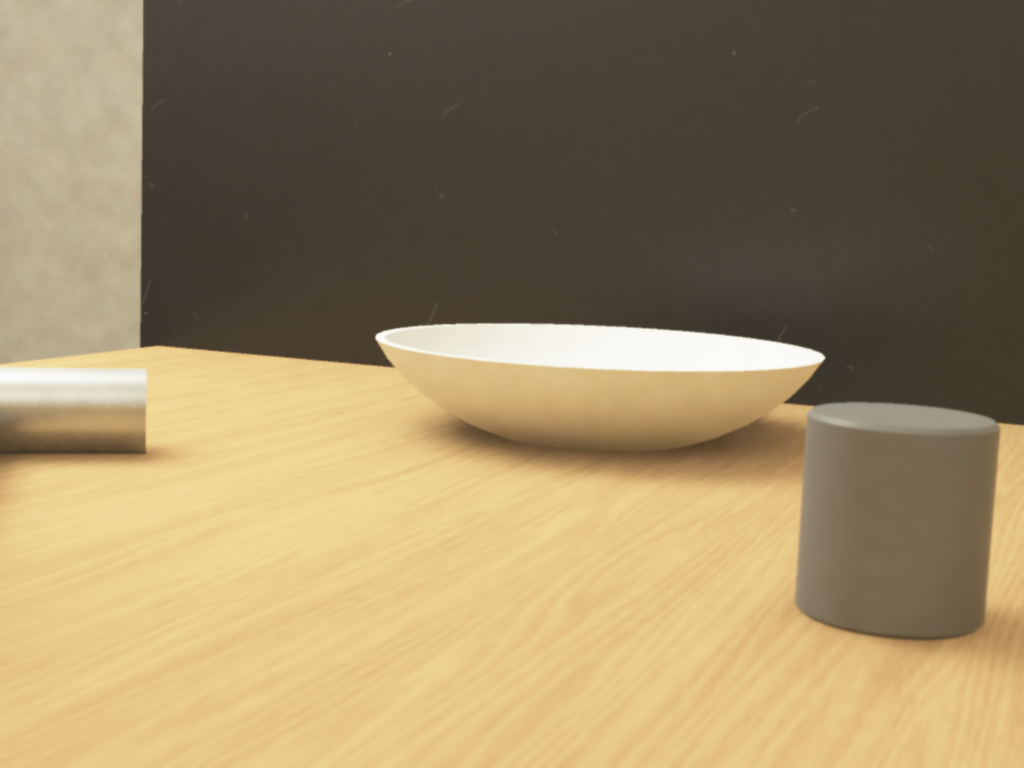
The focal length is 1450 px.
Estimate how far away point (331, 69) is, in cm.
72.1
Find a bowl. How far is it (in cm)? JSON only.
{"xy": [598, 393], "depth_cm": 45.9}
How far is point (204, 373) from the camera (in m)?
0.670
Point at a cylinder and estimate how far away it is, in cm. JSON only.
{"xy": [896, 519], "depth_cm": 28.6}
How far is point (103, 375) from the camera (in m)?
0.450
